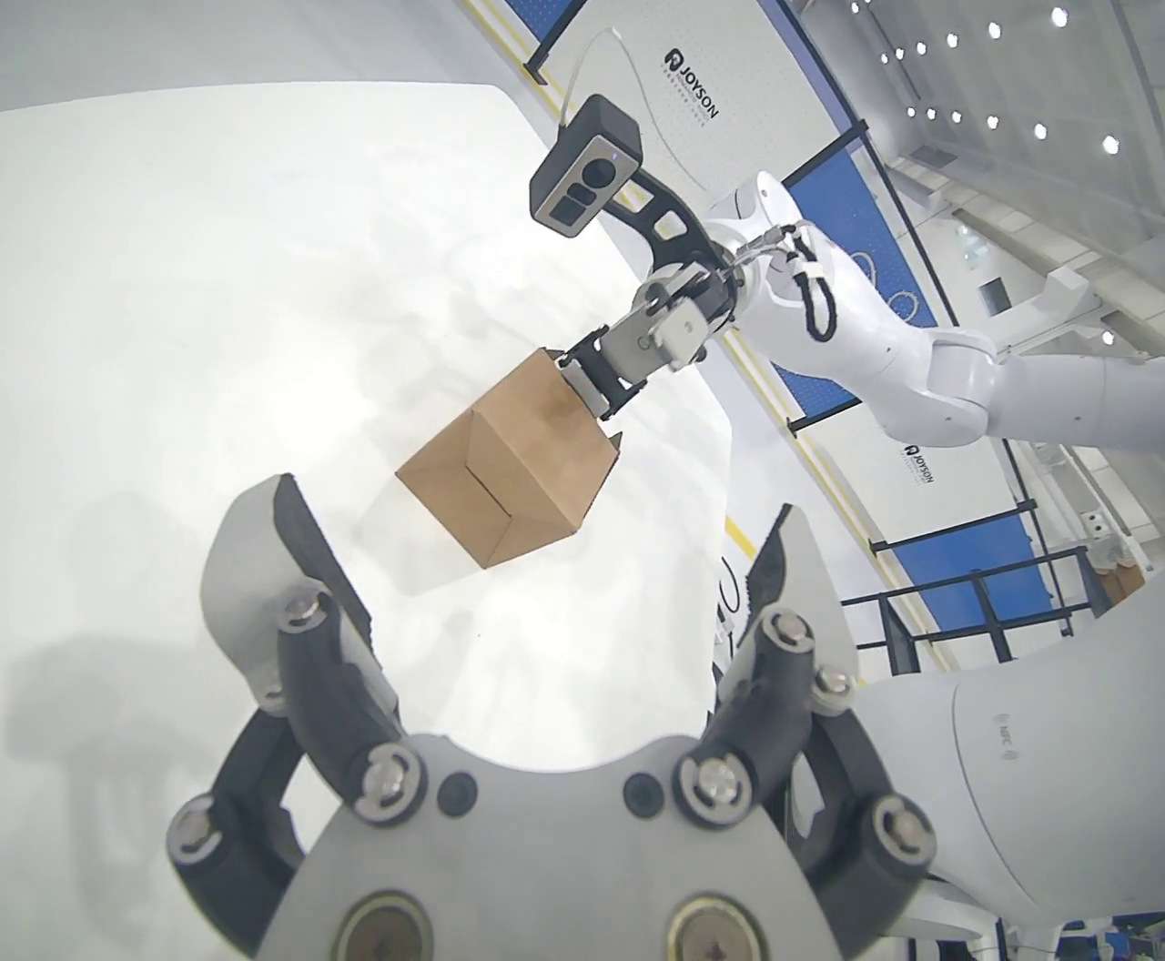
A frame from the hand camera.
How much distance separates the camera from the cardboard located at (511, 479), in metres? Roughly 0.220 m.
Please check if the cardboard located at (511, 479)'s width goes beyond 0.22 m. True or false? false
